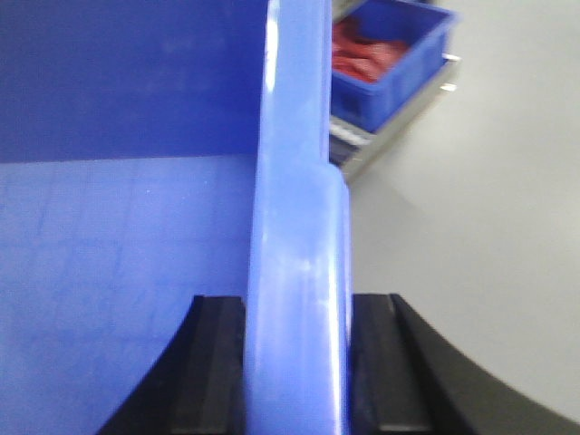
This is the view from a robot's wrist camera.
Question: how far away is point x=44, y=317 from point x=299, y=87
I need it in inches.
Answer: 9.7 inches

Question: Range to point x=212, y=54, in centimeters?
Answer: 23.4 centimeters

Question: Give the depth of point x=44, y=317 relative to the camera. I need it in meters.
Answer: 0.283 meters

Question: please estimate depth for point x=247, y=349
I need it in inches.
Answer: 4.0 inches

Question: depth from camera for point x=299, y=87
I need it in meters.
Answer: 0.122 meters

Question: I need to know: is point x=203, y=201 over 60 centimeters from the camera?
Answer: No

